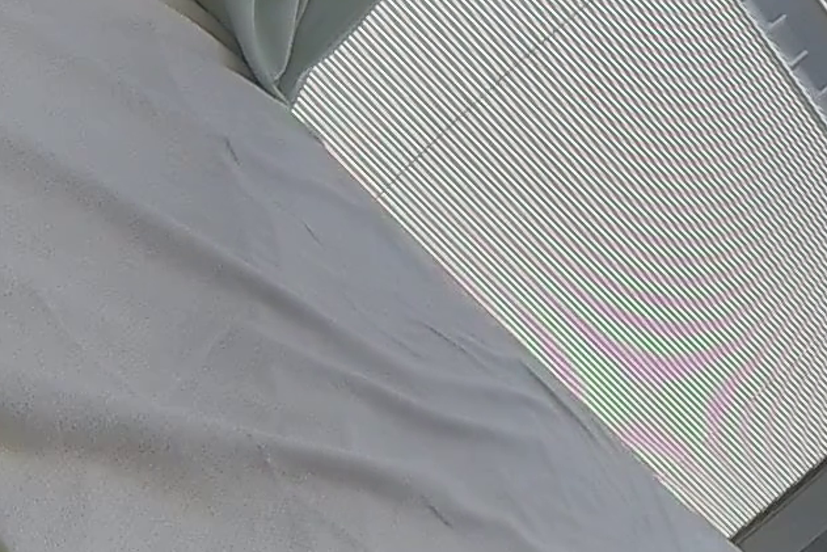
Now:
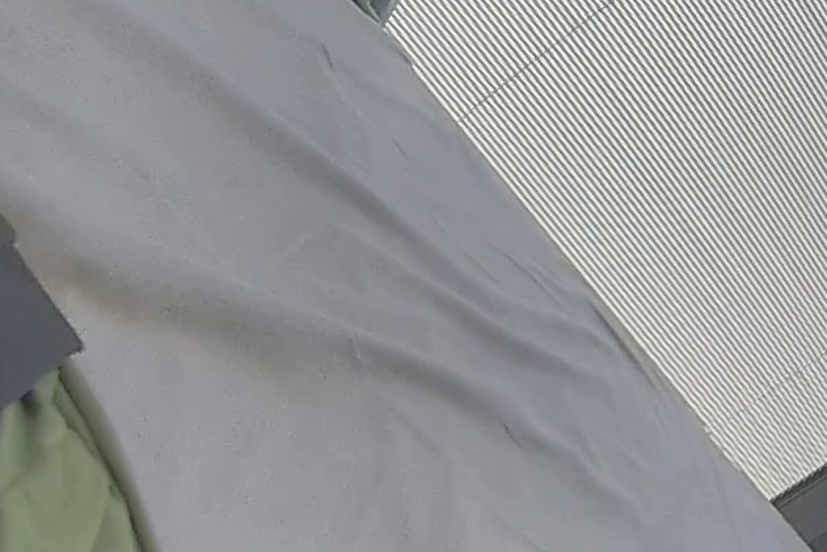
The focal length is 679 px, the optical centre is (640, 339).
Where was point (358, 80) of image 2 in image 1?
[265, 169]
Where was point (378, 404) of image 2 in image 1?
[294, 505]
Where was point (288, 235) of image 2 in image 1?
[193, 344]
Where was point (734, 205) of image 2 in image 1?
[664, 244]
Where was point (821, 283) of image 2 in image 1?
[760, 312]
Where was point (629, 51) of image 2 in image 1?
[544, 104]
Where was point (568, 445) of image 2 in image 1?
[505, 513]
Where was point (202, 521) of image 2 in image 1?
out of view
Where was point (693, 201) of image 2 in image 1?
[623, 245]
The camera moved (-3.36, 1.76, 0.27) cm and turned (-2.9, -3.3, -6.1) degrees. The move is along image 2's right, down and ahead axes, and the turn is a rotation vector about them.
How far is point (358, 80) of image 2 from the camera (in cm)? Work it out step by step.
Match in image 1: (265, 169)
Lens distortion: too large to triangulate
Estimated depth ≈ 63.3 cm
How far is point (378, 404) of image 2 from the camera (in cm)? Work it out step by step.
Match in image 1: (294, 505)
Lens distortion: too large to triangulate
Estimated depth ≈ 34.1 cm
